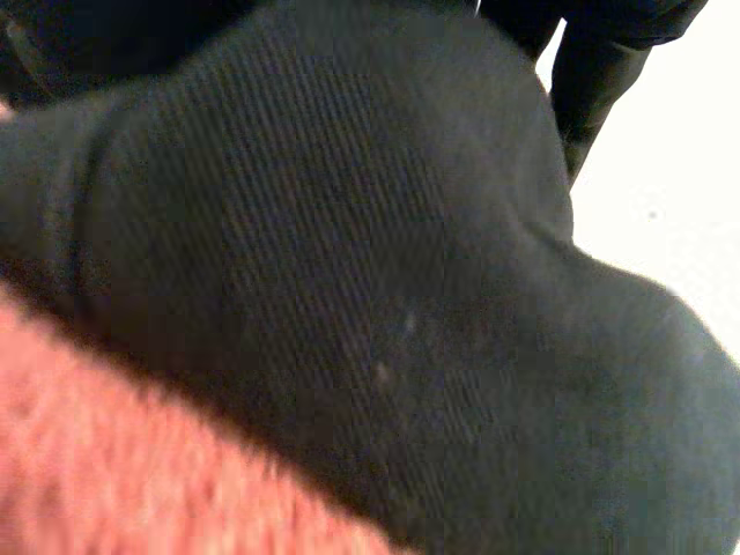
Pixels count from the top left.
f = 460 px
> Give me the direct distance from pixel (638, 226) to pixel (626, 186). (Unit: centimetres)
4 centimetres.
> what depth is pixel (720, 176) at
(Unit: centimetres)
47 centimetres.
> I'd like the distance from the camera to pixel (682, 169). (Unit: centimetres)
47 centimetres.
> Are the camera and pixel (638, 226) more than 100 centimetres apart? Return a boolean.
False
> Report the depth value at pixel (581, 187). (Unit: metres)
0.48 metres.
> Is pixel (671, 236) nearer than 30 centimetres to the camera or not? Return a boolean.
False
